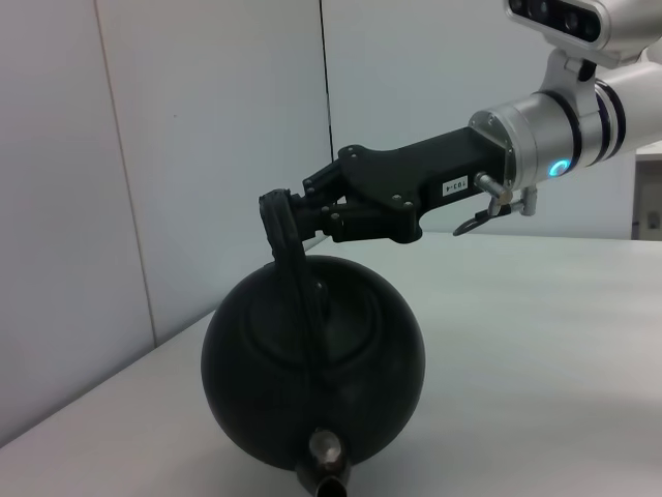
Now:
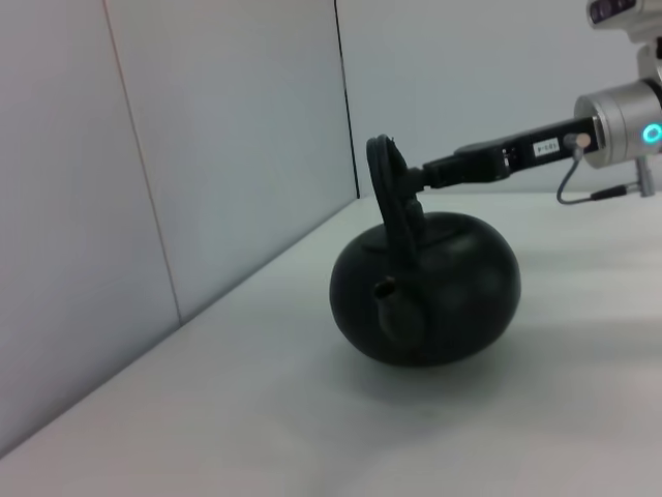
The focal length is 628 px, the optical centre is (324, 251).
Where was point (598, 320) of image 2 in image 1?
[558, 359]
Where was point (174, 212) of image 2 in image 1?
[156, 235]
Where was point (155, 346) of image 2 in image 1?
[128, 365]
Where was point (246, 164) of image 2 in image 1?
[230, 192]
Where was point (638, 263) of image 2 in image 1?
[600, 307]
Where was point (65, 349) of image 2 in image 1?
[39, 363]
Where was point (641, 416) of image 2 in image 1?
[591, 452]
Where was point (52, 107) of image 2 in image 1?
[43, 127]
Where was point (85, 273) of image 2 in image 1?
[64, 290]
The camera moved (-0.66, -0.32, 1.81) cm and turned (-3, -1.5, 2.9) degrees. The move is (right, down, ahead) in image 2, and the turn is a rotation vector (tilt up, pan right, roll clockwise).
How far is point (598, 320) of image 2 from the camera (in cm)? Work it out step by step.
Match in image 1: (558, 359)
Lens distortion: small
With the camera's turn undone = (558, 359) rotated by (3, 1.5, -2.9) degrees = (580, 314)
Disparity in x = 580 - 598 = -18 px
Pixels from centre = 580 - 324 = 256 px
Depth = (focal length × move right - pixels from centre × move ahead) / disparity = (628 × (-0.66) - 256 × 1.81) / (-18) = (-414.48 - 463.36) / (-18) = -877.84 / (-18) = 48.8 cm
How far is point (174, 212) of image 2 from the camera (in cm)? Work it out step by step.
Match in image 1: (156, 235)
Lens distortion: small
With the camera's turn undone = (156, 235) rotated by (3, 1.5, -2.9) degrees = (172, 210)
Disparity in x = 172 - 174 = -2 px, too small to triangulate
Estimated depth ≈ 59.7 cm
